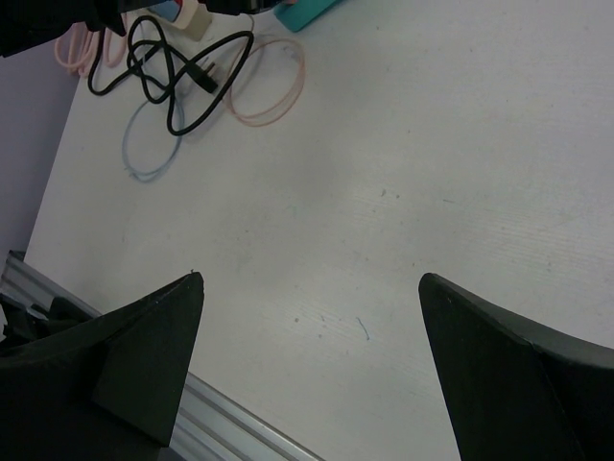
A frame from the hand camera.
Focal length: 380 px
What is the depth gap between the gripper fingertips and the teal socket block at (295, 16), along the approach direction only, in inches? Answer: 15.6
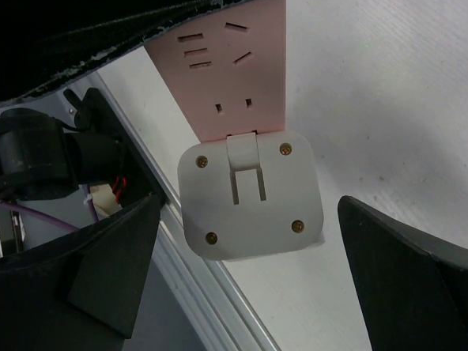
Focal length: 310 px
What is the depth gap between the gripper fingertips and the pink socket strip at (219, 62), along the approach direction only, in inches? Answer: 0.2
